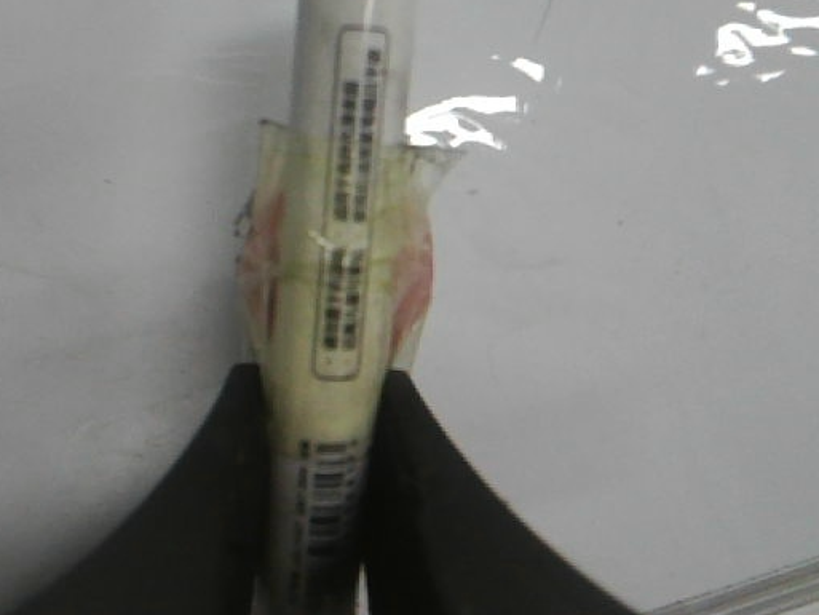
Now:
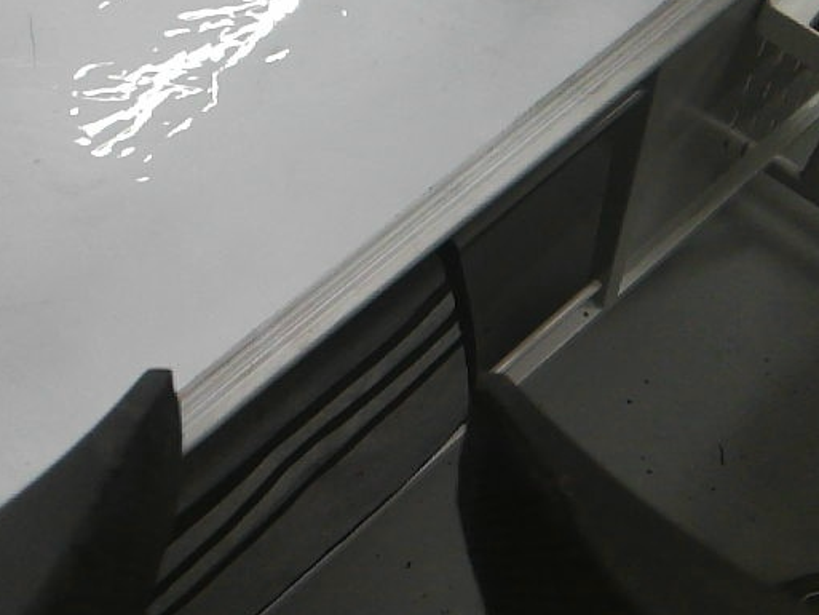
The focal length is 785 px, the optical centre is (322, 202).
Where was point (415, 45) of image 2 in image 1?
out of view
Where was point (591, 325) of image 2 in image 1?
out of view
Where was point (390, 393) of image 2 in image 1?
out of view
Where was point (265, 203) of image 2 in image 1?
[752, 411]
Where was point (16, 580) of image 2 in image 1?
on the gripper
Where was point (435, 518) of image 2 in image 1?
out of view
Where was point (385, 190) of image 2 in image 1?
out of view
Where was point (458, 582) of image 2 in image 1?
out of view
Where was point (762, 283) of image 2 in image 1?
out of view
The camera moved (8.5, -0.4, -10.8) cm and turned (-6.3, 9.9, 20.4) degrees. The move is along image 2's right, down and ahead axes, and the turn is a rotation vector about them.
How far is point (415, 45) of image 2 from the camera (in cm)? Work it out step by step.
Match in image 1: out of view, so can't triangulate
Estimated depth: about 29.8 cm
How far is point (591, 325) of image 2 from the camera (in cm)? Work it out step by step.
Match in image 1: out of view, so can't triangulate
Estimated depth: about 72.2 cm
